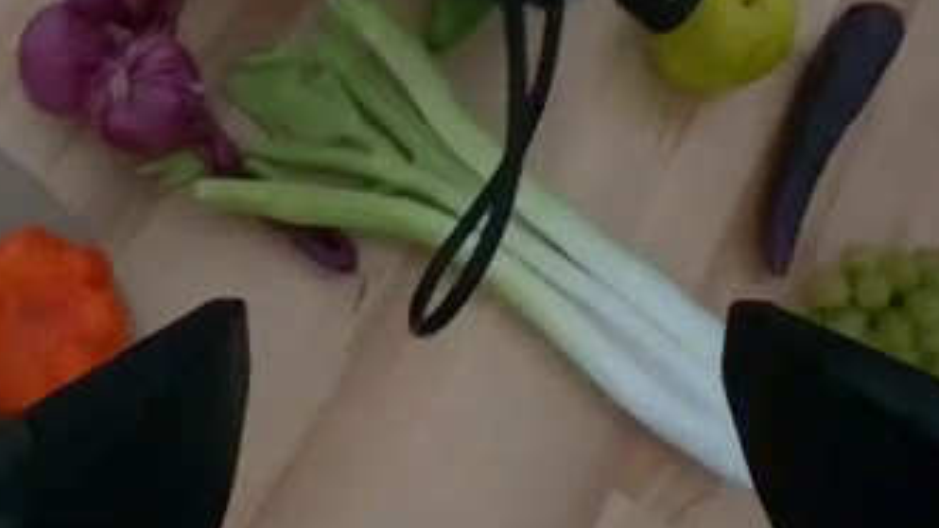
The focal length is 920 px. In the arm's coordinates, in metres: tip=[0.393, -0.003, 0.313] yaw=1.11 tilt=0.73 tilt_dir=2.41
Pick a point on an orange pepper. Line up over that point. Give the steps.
Orange pepper: pixel (26, 310)
Where the gripper would land: (269, 480)
Gap right in the picture ≈ -0.100 m
Gap up in the picture ≈ 0.058 m
Picture right, in the arm's axes = (cos(yaw), sin(yaw)) = (cos(1.11), sin(1.11)) = (0.445, 0.896)
Picture up, in the arm's axes = (-sin(yaw), cos(yaw)) = (-0.896, 0.445)
Move = gap right × picture right + gap up × picture up = -0.100 × (0.445, 0.896) + 0.058 × (-0.896, 0.445) = (-0.096, -0.064) m
Target = tip + move = (0.393, -0.003) + (-0.096, -0.064) = (0.297, -0.067) m
Distance to move = √((-0.096)² + (-0.064)²) = 0.115 m
Lined up to begin with (within 0.02 m)? 0.115 ≥ 0.02, so no
